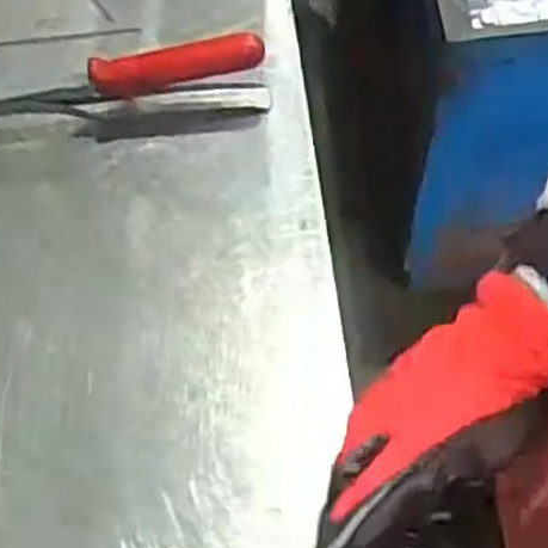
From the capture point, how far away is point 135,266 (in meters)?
0.502

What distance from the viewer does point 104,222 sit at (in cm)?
51.3

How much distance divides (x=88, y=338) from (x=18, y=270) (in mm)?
56

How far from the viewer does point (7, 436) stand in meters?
0.465

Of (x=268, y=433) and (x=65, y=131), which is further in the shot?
(x=65, y=131)

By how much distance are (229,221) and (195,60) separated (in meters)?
0.089

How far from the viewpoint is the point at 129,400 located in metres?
0.474

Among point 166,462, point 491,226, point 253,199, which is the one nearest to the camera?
point 166,462

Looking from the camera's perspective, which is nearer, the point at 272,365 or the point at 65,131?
the point at 272,365

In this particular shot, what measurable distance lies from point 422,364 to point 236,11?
294 millimetres

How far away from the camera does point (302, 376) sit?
47.5 cm

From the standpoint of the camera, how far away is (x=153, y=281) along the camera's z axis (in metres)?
0.499

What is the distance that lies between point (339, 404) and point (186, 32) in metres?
0.253

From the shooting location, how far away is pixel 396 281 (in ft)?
4.969

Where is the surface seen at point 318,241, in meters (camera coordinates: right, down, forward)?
(0.024, -0.018, 0.512)

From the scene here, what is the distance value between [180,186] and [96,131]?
60 mm

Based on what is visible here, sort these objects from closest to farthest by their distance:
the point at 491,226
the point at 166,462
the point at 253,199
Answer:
the point at 166,462 < the point at 253,199 < the point at 491,226

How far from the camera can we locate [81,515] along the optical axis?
0.454 metres

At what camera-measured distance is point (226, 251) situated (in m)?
0.509

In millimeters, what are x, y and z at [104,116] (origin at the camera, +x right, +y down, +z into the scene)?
(-97, -90, 532)

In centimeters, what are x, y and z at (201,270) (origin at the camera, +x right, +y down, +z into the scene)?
(-4.0, -0.2, 50.3)

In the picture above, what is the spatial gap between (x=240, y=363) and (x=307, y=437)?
2.05 inches

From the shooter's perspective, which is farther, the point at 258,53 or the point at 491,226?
the point at 491,226
